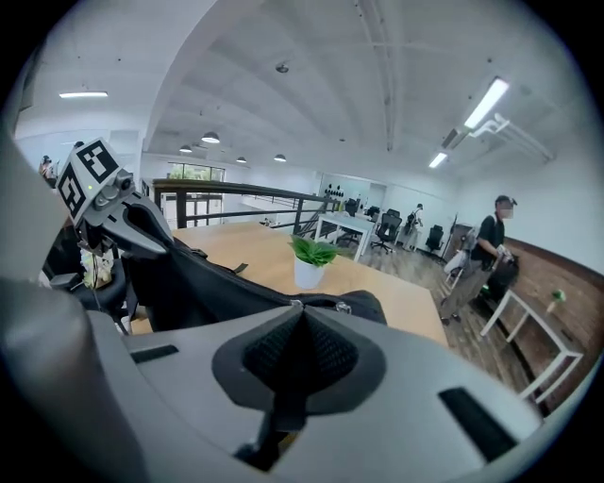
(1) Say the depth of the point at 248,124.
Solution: 3.893 meters
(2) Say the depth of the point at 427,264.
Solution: 3.057 meters
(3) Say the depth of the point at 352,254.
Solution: 2.537 meters
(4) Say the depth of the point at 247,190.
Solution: 1.067 meters
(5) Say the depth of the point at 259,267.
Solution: 0.489 meters
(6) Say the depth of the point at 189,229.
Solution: 0.657 meters
